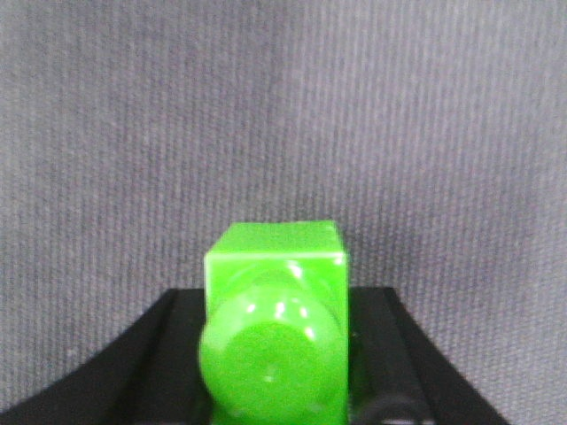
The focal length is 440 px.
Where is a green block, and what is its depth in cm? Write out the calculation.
Position in the image: (275, 349)
Edge pixels: (207, 323), (347, 323)
Size in the image = 347 - 207 = 140 px
True size: about 2.7 cm
Distance = focal length * true size / size in the image = 440 * 2.7 / 140 = 8.5 cm
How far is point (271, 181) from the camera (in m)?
0.14
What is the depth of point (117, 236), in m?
0.13
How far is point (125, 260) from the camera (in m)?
0.13
